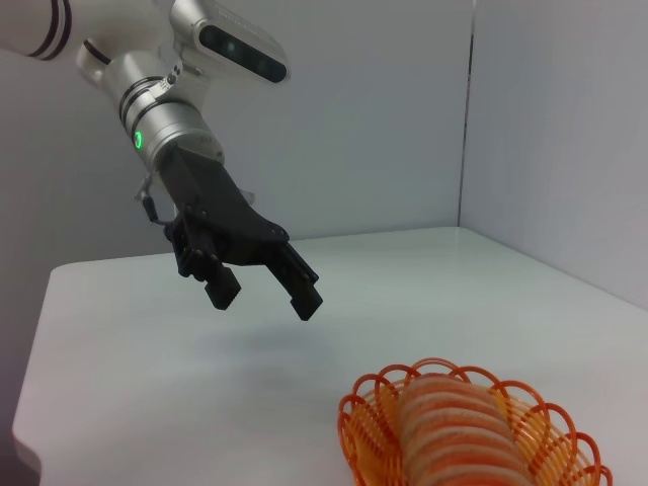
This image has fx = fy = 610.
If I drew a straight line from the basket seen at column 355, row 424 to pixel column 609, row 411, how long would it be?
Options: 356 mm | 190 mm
190 mm
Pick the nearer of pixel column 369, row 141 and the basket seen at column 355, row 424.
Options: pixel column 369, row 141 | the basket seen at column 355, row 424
the basket seen at column 355, row 424
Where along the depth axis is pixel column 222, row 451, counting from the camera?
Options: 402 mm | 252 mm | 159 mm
402 mm
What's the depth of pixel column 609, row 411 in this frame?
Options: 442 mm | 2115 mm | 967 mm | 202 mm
442 mm
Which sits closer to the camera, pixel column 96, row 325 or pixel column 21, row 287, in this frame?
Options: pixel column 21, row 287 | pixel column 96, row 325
pixel column 96, row 325
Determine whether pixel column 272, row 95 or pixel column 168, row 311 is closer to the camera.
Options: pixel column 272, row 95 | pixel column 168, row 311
pixel column 168, row 311
